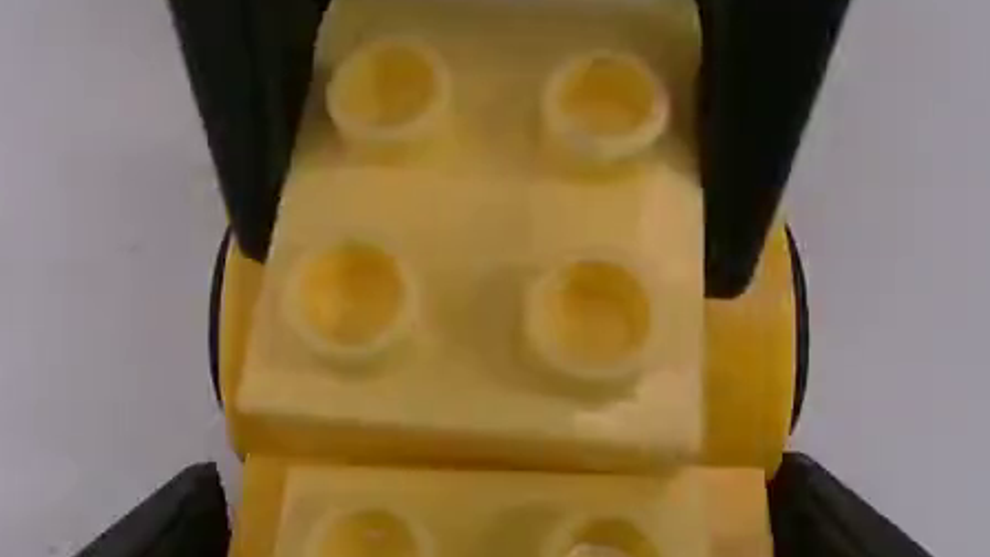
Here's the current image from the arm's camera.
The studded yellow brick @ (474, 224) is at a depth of 6.6 centimeters.
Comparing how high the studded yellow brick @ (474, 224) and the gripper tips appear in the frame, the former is higher.
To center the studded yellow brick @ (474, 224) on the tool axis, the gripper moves 0.2 centimeters to the left and 4.2 centimeters up.
